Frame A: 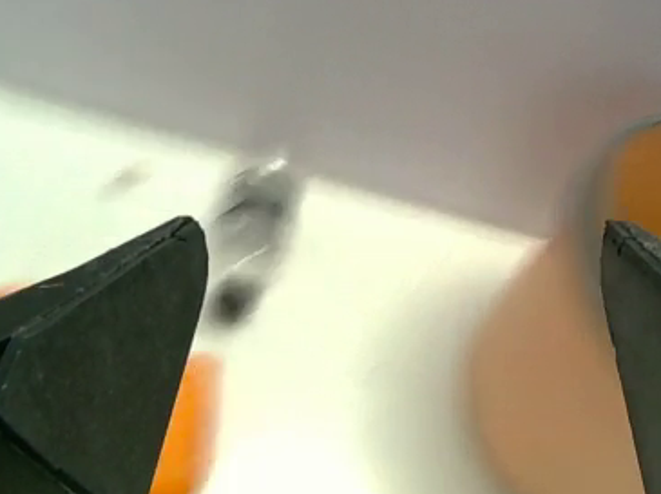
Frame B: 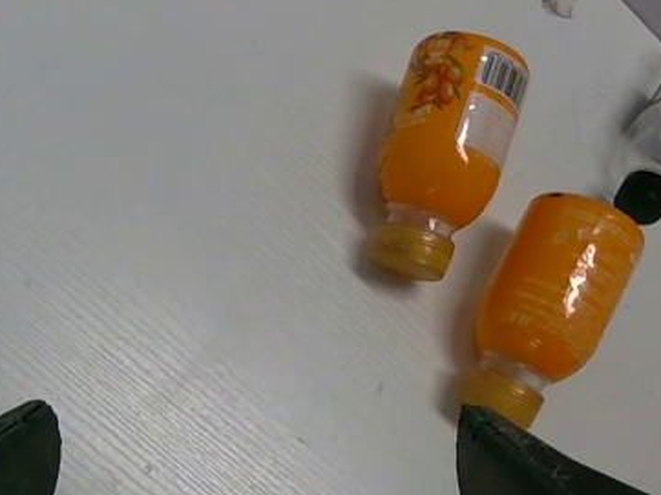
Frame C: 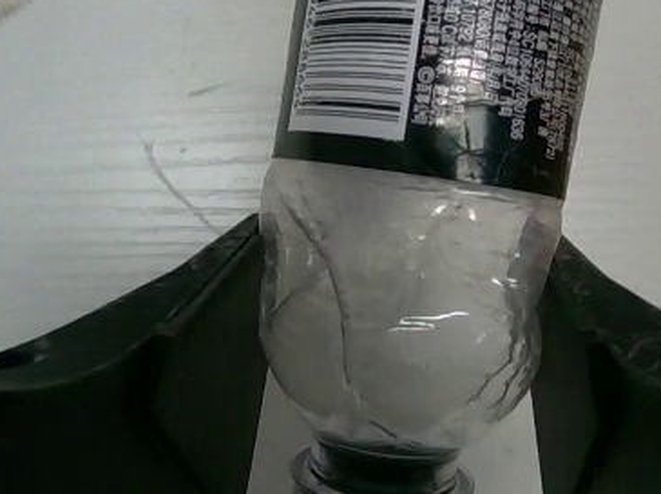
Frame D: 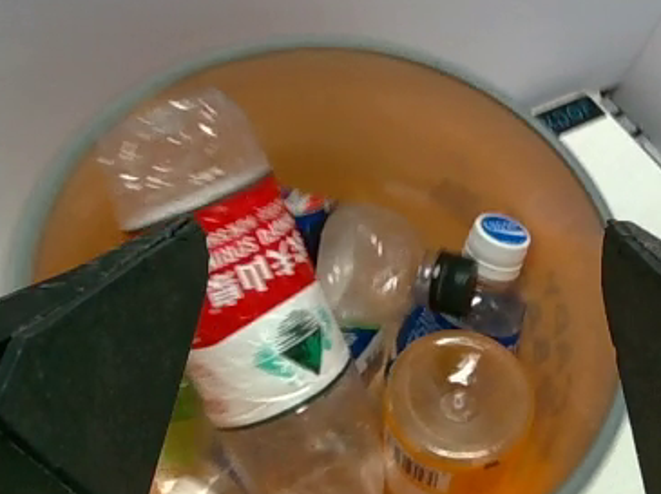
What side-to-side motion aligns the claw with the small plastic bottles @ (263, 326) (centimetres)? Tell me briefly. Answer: 5.6 centimeters left, more or less.
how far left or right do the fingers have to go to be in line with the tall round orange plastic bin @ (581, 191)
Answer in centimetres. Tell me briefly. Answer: Roughly 7.7 centimeters right.
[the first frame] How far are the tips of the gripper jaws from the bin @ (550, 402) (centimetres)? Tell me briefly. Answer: 33.7 centimeters, roughly.
